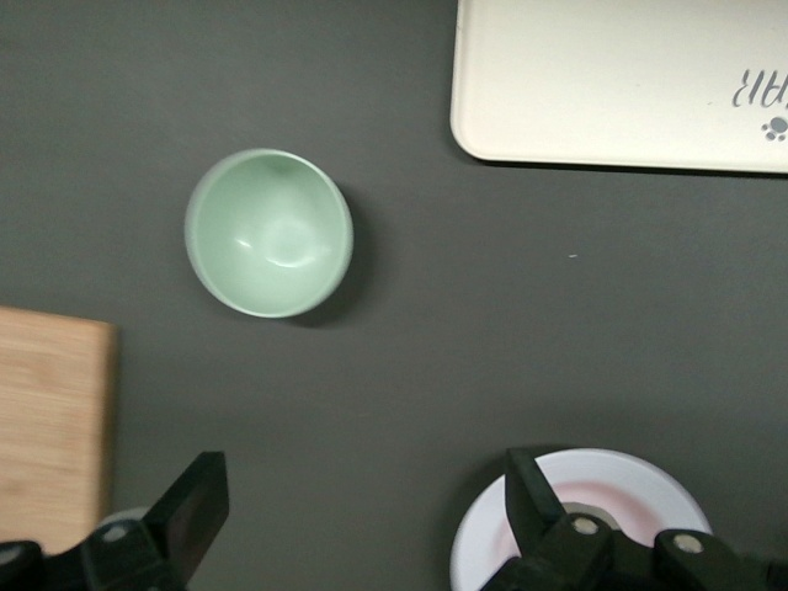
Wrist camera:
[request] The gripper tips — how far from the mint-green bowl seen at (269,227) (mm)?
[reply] 318 mm
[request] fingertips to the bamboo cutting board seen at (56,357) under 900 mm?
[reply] Yes
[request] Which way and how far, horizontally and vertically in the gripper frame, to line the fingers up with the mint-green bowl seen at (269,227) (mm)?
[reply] 107 mm left; 105 mm up
